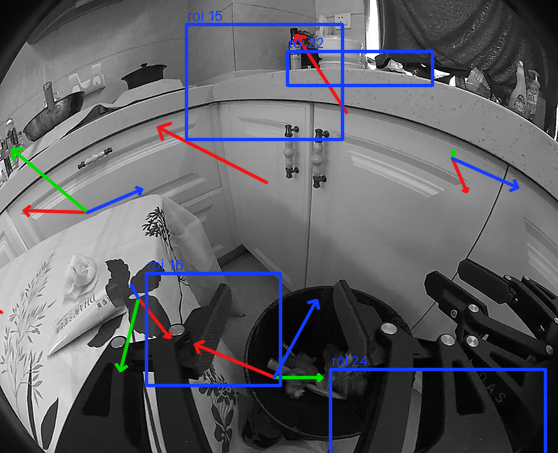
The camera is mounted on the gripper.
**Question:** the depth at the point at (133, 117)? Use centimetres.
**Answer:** 41.9 centimeters

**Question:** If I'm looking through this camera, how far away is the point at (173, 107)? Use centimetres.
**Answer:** 48.4 centimeters

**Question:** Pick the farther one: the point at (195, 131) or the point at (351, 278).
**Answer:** The point at (195, 131)

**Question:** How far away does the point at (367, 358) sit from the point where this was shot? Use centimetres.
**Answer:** 6.4 centimeters

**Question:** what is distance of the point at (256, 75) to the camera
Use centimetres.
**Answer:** 36.9 centimeters

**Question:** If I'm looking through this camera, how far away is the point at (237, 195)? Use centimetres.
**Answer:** 76.8 centimeters

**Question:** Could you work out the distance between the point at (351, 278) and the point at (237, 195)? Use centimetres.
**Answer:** 50.0 centimeters

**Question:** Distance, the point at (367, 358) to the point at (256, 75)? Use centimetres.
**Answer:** 50.4 centimeters

